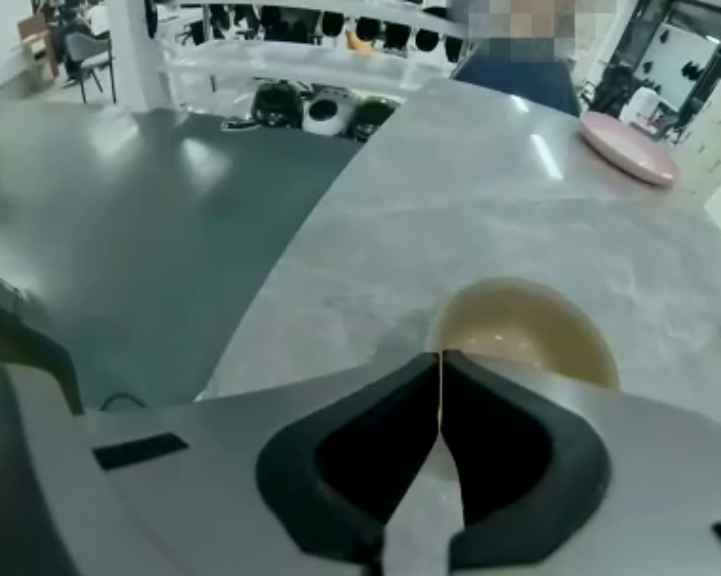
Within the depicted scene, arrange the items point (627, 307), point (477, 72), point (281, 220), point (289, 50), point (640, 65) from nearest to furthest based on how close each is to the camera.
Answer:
1. point (627, 307)
2. point (477, 72)
3. point (281, 220)
4. point (289, 50)
5. point (640, 65)

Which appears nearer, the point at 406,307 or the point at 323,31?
the point at 406,307

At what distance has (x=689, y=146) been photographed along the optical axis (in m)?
1.547

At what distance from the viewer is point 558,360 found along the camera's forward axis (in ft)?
0.551

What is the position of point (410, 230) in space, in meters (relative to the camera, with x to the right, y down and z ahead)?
(0.045, -0.052, 0.258)

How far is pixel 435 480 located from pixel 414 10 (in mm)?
1769

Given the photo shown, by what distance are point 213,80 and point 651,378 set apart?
9.864 ft

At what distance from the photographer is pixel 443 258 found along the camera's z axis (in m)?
0.242

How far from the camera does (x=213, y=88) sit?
2004mm

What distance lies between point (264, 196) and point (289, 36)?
1.684 meters

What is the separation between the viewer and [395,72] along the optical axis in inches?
54.89

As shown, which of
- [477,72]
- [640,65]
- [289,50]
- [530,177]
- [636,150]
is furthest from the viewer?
[640,65]

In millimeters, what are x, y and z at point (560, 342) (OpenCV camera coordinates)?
(130, 43, 167)

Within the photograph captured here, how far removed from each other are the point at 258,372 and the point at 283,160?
4.923ft

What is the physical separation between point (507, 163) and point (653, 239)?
9.35 inches

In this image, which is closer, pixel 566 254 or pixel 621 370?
pixel 621 370

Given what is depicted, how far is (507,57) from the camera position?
593 millimetres

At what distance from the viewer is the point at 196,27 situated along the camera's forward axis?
5.482 ft

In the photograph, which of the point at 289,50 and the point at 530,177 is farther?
the point at 289,50

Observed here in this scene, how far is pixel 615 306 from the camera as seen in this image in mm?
212

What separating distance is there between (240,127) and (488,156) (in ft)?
5.724

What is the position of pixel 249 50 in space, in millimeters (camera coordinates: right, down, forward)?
(-867, -1532, 1563)

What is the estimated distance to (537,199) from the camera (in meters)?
0.289
